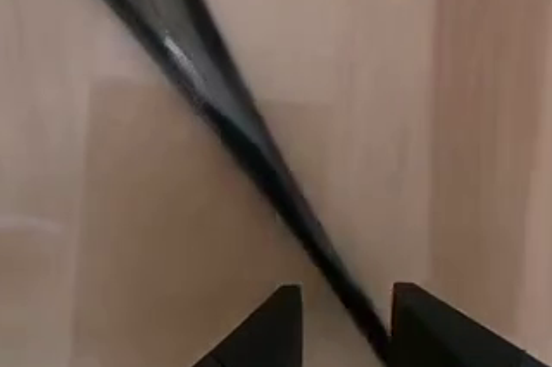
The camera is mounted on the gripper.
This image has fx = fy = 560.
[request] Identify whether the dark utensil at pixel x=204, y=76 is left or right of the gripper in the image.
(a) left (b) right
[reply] a
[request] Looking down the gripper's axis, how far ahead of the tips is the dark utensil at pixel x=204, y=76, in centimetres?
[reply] 1.2 centimetres
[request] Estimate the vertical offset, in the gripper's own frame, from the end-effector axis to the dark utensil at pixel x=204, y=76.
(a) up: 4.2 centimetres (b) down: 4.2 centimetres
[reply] a
